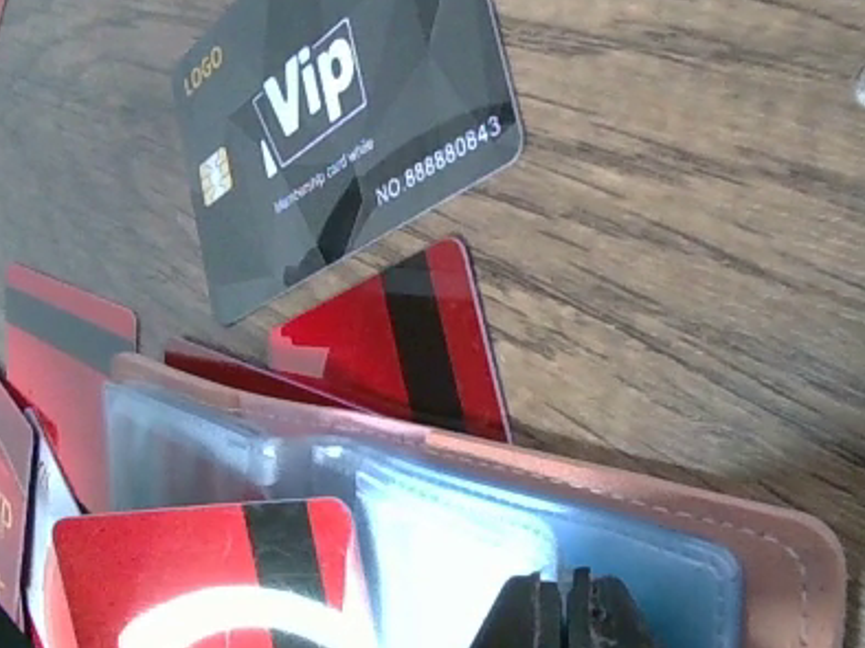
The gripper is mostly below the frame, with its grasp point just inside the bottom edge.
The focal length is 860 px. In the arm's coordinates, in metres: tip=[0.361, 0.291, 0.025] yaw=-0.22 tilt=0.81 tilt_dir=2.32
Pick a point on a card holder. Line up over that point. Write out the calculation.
Card holder: at (784, 594)
Where the gripper would land: (619, 603)
Error right in the image ≈ 0.022 m
Error up in the image ≈ 0.006 m
Image right, in the arm's axes = (cos(yaw), sin(yaw)) = (cos(-0.22), sin(-0.22)) = (0.976, -0.218)
Image up, in the arm's axes = (-sin(yaw), cos(yaw)) = (0.218, 0.976)
Move = error right × image right + error up × image up = 0.022 × (0.976, -0.218) + 0.006 × (0.218, 0.976) = (0.023, 0.001) m
New position = tip + move = (0.361, 0.291) + (0.023, 0.001) = (0.384, 0.292) m
Distance to move = √(0.023² + 0.001²) = 0.023 m
Already lined up (within 0.02 m)? 0.023 ≥ 0.02, so no
